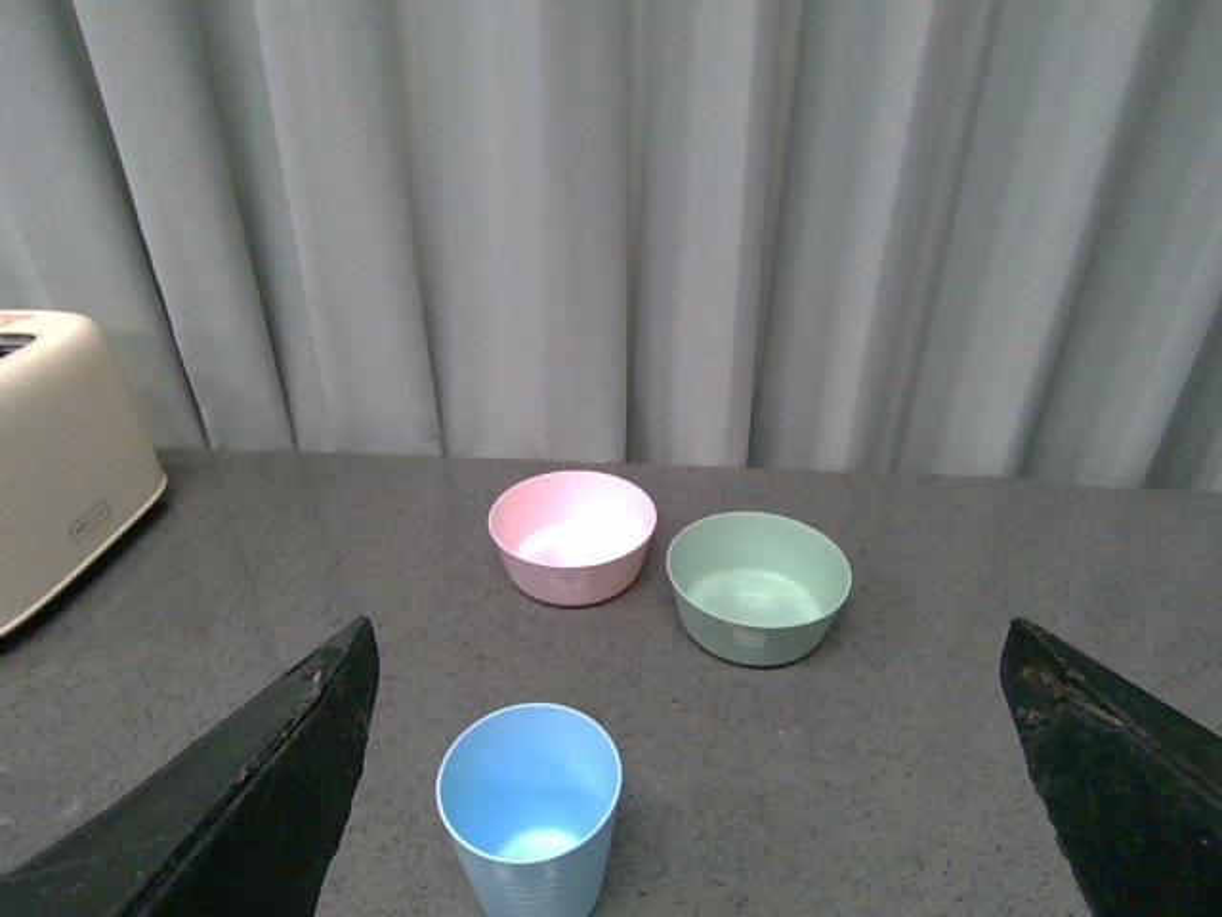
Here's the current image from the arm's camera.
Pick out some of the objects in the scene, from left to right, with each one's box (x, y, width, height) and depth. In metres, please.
cream toaster: [0, 311, 166, 325]; 0.540 m
gray curtain: [0, 0, 1222, 489]; 0.597 m
light blue cup: [435, 703, 187, 214]; 0.375 m
pink bowl: [489, 470, 168, 136]; 0.600 m
green bowl: [666, 512, 186, 155]; 0.547 m

